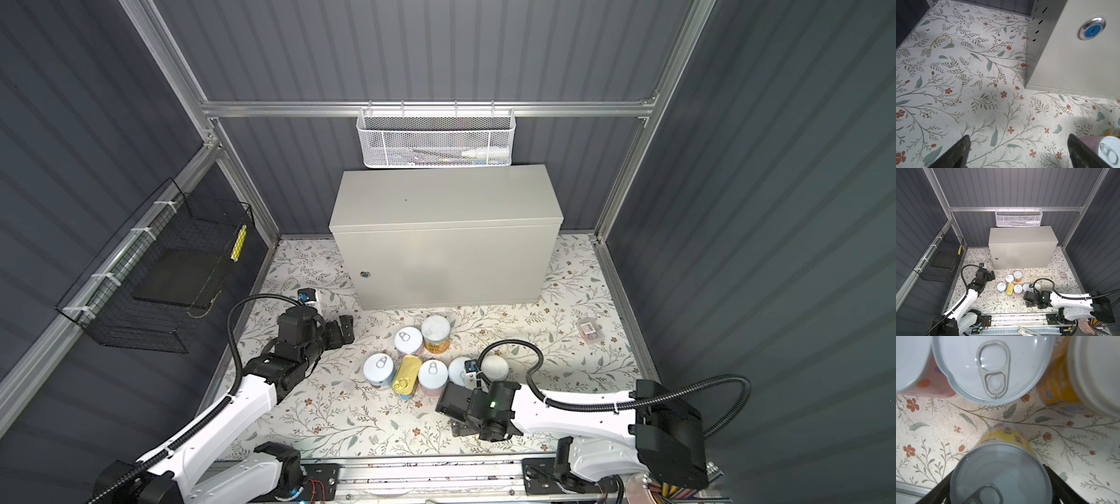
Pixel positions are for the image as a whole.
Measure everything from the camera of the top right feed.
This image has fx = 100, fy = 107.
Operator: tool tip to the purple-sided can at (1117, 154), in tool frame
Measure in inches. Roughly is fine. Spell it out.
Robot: seven inches right / four inches down / one inch forward
